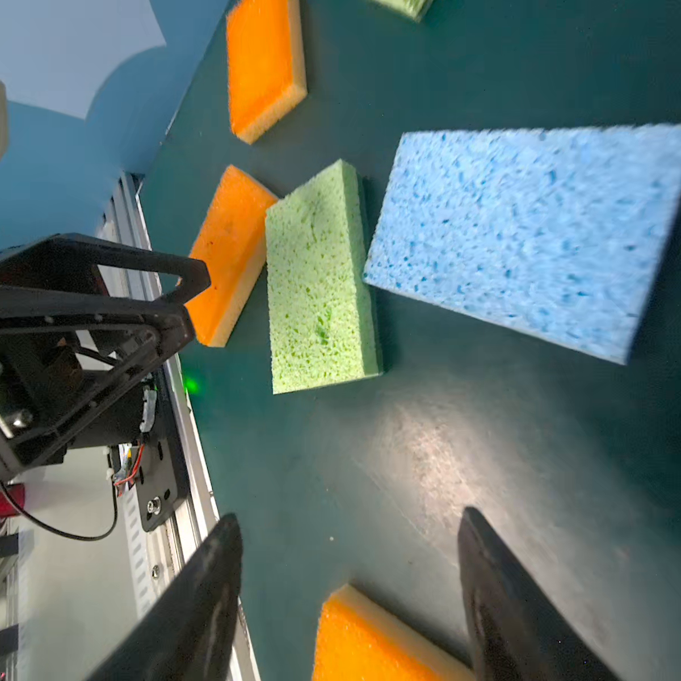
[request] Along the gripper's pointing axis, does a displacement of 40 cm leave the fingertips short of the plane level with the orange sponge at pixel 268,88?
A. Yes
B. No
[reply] B
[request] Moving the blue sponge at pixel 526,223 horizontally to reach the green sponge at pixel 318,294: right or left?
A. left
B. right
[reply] A
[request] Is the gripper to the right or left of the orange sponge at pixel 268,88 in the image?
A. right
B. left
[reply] A
